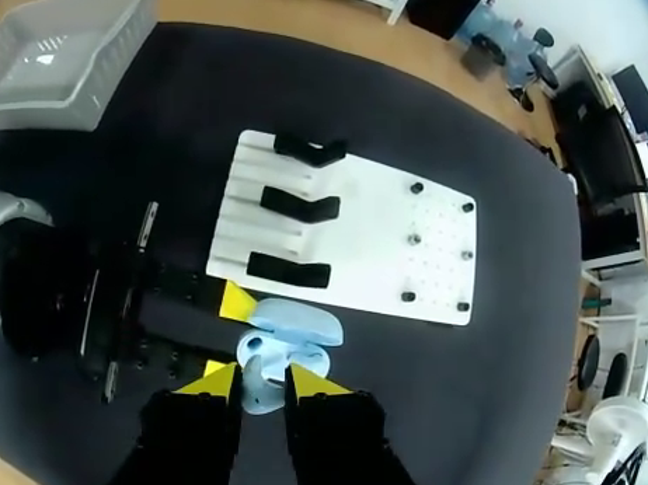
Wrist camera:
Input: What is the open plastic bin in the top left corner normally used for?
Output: Holding or storing things
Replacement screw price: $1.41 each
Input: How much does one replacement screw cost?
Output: $1.41
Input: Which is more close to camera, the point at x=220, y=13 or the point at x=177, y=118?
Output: the point at x=177, y=118
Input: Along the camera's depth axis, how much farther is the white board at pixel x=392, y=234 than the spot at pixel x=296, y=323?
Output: 16.7 centimeters
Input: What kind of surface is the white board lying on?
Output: It is lying on a large black tabletop.
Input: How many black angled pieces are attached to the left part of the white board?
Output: There are three black angled pieces.
